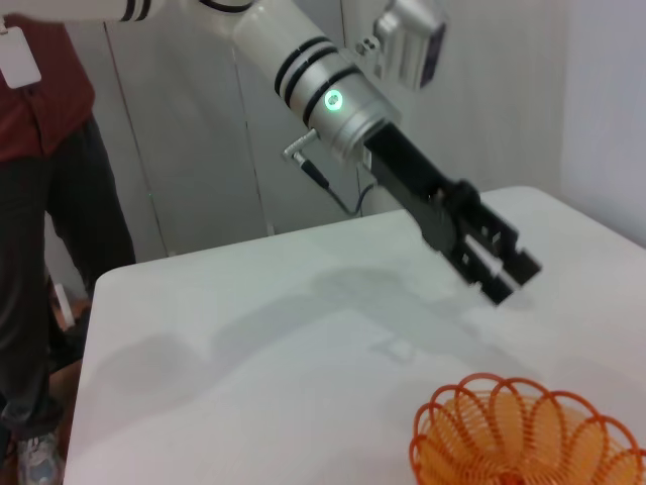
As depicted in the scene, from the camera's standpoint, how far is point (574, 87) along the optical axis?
80.1cm

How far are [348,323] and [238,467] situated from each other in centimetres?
19.7

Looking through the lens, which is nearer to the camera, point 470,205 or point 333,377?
point 470,205

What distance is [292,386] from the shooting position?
53.4 cm

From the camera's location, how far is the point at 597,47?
0.743m

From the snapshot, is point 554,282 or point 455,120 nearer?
point 554,282

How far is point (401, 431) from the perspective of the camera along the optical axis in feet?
1.558

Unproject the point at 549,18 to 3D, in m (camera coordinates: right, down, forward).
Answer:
(0.296, -0.304, 0.832)

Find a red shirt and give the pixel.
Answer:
[40,152]

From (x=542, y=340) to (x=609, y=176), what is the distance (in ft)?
0.997

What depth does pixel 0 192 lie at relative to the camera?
1126 millimetres

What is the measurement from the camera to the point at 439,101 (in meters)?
1.269

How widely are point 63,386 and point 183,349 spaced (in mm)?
1374

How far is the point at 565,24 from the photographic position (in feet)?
2.615

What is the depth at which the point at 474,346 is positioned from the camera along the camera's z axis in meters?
0.563

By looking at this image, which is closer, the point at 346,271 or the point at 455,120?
the point at 346,271

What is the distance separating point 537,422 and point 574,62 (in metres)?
0.546

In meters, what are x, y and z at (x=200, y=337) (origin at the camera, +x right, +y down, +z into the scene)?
(-0.129, 0.093, 0.611)
